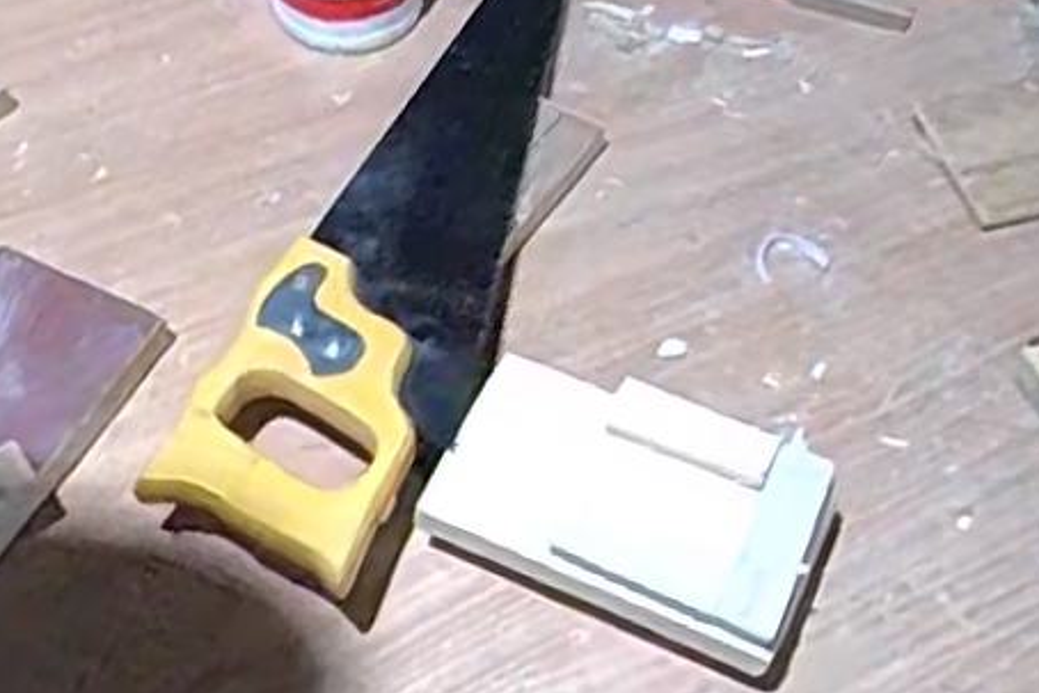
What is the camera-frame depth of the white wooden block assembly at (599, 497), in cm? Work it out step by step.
Edges: (466, 422), (812, 574)
Physical span across the line of sight ≈ 14.8 cm
Span in the image = √((812 - 466)² + (574 - 422)²) = 378 px
Focal length ≈ 1390 px
Depth = focal length × physical span / span in the image = 1390 × 14.8 / 378 = 54.4 cm
